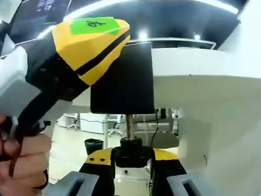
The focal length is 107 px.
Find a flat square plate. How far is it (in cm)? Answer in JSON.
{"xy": [123, 79], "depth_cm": 8.4}
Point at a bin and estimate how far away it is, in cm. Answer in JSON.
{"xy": [91, 145], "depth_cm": 113.8}
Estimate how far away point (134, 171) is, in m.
0.961
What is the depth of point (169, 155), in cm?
8.3
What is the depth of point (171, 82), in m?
0.097
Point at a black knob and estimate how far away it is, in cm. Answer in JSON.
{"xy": [131, 156], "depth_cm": 8.7}
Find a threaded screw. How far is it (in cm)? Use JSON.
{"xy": [129, 127], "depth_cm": 9.8}
